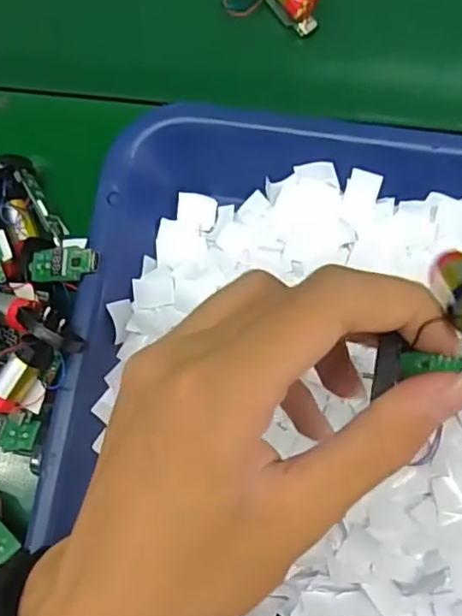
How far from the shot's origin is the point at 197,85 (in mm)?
828

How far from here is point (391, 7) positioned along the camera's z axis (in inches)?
32.17

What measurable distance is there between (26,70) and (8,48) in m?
0.029

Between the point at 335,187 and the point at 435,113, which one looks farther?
the point at 435,113

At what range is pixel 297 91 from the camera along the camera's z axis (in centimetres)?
87.7

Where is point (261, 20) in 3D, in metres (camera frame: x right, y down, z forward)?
(0.041, -0.369, 0.830)

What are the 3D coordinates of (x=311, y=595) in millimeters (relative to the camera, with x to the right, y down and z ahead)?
(36, 129, 242)

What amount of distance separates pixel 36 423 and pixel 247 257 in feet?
0.424

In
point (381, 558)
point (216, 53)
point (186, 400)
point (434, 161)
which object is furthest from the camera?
point (216, 53)

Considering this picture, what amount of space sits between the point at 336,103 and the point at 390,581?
76.3cm

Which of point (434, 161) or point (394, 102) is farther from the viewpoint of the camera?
point (394, 102)

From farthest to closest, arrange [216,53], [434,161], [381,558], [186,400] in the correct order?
1. [216,53]
2. [434,161]
3. [381,558]
4. [186,400]

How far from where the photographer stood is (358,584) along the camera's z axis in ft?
0.782

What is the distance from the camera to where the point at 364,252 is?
28.7 centimetres

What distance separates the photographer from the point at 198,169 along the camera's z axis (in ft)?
1.002

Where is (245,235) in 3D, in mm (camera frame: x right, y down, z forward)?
(7, -34, 296)

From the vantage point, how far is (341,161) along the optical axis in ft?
0.935

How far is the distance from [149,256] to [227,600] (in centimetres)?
18.8

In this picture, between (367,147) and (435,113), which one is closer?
(367,147)

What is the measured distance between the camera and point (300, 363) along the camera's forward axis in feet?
0.476

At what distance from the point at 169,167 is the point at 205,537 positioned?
20.6 centimetres

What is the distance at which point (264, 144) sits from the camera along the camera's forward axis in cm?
29.2

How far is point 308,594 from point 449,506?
7.4 centimetres
